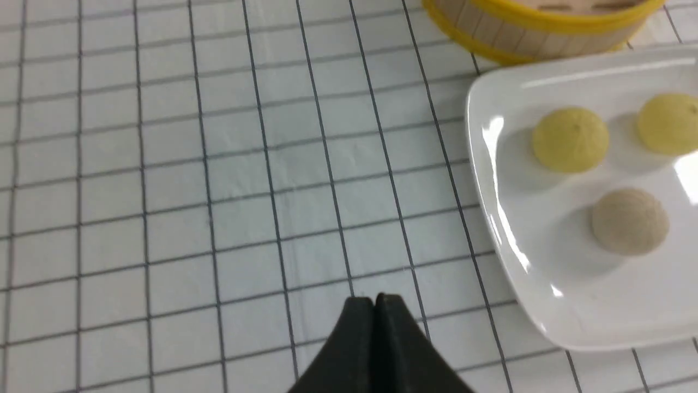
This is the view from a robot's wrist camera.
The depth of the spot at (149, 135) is 15.8 in.
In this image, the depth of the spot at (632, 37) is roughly 17.8 in.
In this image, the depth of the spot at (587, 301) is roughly 14.2 in.
